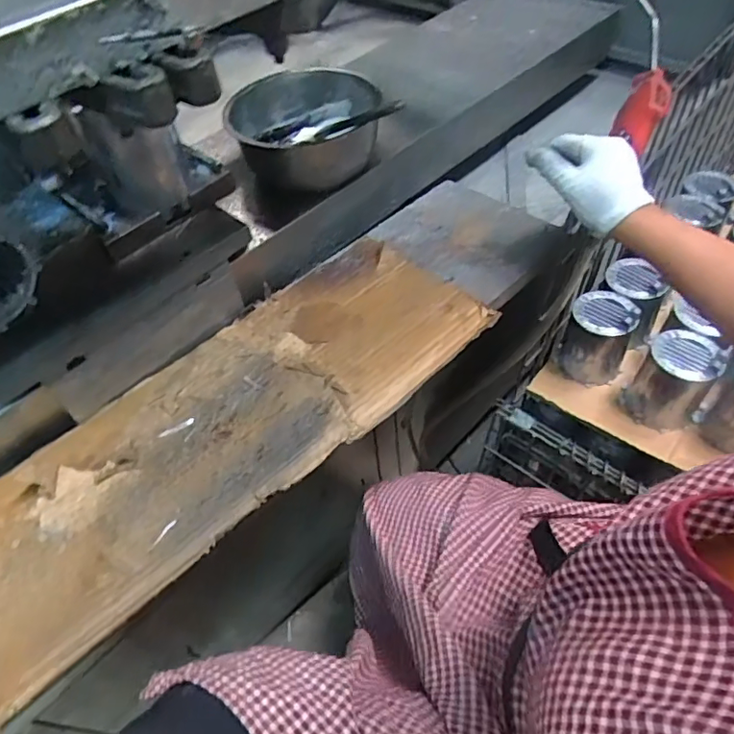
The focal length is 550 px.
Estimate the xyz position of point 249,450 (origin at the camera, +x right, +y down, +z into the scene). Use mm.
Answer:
(-107, 76, 498)

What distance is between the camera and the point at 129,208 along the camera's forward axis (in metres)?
0.569

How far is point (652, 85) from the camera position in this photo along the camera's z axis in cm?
55.7

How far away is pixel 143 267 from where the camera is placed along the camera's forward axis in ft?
1.766

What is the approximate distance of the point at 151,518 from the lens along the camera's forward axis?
0.473 metres

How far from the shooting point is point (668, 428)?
29.13 inches

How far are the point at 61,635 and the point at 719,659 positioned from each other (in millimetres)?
426

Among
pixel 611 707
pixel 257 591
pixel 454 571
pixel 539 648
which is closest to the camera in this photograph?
pixel 611 707

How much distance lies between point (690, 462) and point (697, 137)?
0.514m

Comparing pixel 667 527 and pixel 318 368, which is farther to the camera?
pixel 318 368

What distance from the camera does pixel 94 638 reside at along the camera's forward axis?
1.363 feet

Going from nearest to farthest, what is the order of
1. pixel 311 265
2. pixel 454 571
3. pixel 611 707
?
pixel 611 707, pixel 454 571, pixel 311 265

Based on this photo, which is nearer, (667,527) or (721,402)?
(667,527)

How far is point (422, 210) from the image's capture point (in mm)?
700

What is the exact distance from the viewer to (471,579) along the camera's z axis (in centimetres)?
51.7

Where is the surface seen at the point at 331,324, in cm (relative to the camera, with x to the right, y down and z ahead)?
(-3.8, -4.6, 58.9)

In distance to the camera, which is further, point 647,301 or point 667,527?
point 647,301

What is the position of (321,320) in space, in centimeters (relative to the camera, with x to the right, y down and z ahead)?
(-5.0, -5.1, 59.4)

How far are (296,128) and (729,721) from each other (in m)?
0.666

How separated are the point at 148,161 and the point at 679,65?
0.873 m

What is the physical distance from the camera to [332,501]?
0.988m

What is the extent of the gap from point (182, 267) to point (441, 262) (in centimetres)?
28.7

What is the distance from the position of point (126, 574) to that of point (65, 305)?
250 mm
